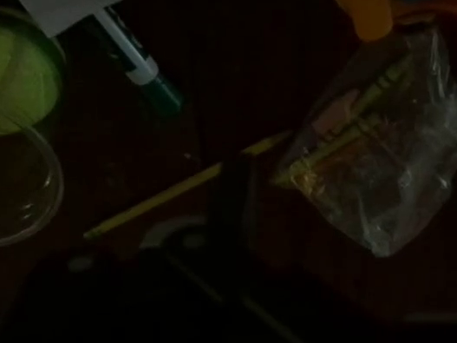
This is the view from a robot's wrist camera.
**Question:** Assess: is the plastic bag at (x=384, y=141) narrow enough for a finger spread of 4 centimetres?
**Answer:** No

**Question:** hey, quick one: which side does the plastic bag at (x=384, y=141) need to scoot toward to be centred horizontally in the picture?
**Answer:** Left

